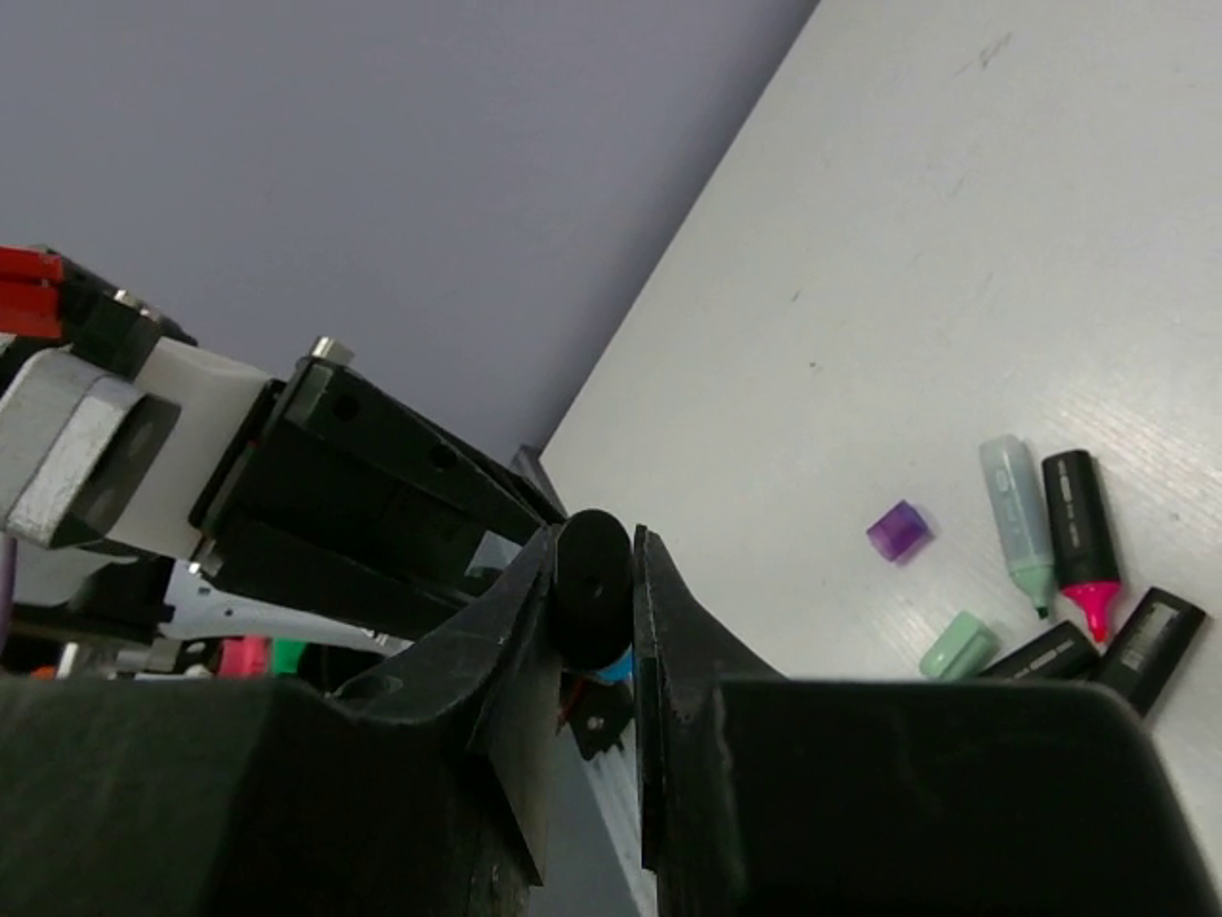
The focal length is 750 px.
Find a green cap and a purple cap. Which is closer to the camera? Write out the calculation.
Green cap: pixel (965, 648), depth ≈ 40.0 cm
Purple cap: pixel (902, 530), depth ≈ 45.6 cm
Compare the depths: 40.0 < 45.6
Answer: green cap
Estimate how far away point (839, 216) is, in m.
0.603
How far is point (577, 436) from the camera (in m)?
0.824
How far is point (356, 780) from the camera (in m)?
0.043
